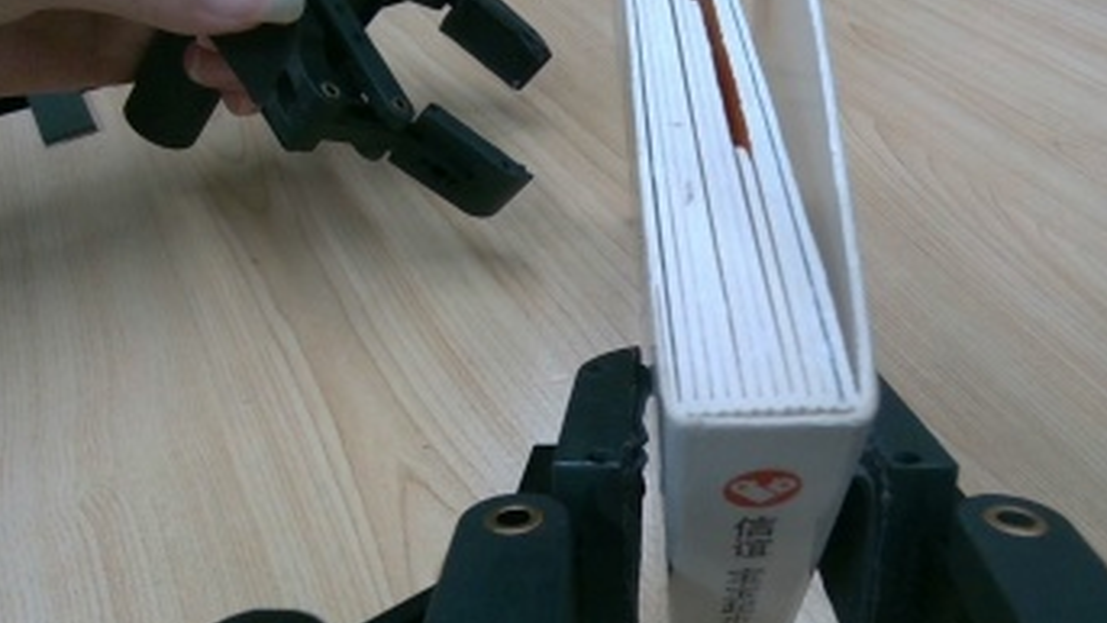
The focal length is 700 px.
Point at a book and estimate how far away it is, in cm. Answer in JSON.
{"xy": [743, 198], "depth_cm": 7.6}
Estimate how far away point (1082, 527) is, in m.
0.18
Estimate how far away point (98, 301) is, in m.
0.24
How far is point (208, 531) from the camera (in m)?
0.18
